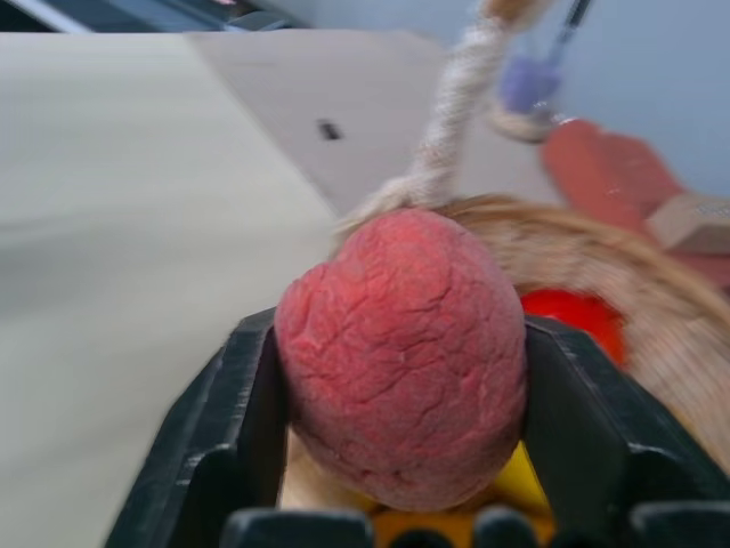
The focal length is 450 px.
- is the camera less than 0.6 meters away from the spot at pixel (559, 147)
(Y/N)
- Y
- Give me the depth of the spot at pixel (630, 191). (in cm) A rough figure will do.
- About 44 centimeters from the camera.
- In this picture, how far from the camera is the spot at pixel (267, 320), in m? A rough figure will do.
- Depth: 0.09 meters.
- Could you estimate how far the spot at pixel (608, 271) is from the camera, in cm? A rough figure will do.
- 23 centimeters from the camera.
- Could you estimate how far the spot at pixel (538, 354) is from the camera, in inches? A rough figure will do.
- That's 3 inches.
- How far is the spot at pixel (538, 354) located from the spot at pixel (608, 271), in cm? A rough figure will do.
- About 18 centimeters apart.
